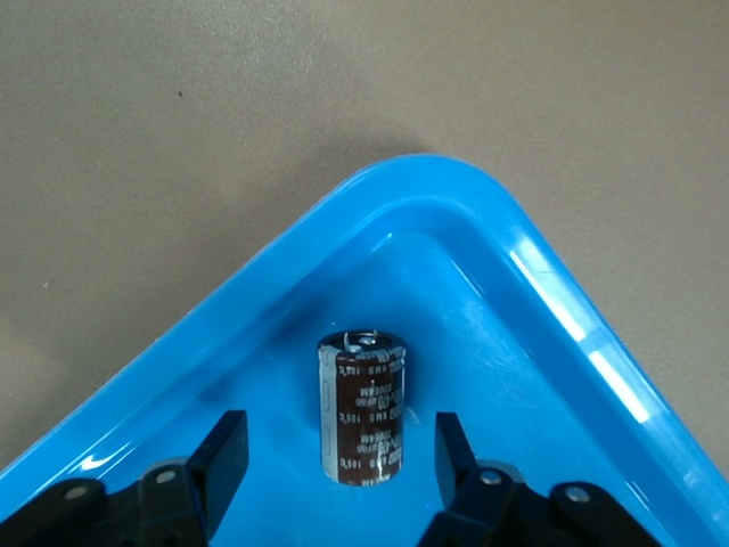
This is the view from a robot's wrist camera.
1. Does the electrolytic capacitor measure less than 1.1 centimetres from side to side? Format: JSON
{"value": false}
2. what depth is the electrolytic capacitor at
[cm] No need to be exact. Format: JSON
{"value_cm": 14}
3. Length of the electrolytic capacitor (longest side), in cm? No need to be exact. Format: JSON
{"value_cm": 5}
